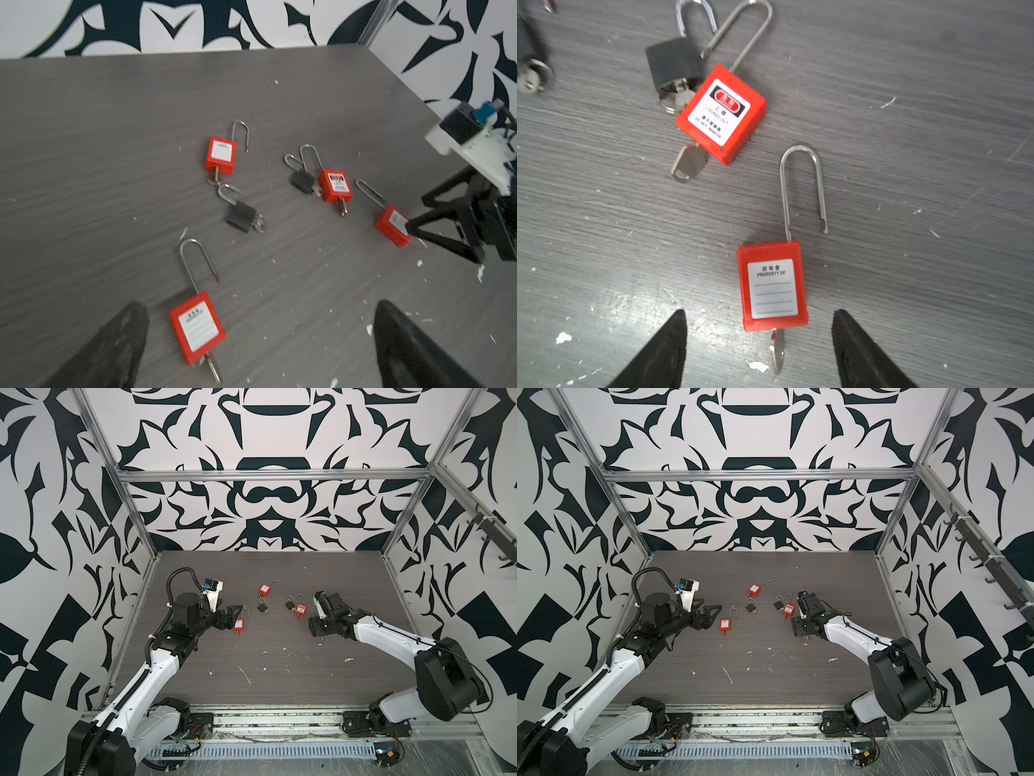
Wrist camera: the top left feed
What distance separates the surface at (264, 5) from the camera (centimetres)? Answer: About 54cm.
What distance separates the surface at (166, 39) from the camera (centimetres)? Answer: About 49cm.
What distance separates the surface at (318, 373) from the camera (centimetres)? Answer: About 29cm.
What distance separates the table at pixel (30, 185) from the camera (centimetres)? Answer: About 30cm.
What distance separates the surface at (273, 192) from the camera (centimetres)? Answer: About 39cm.
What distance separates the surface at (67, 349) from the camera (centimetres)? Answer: About 24cm.
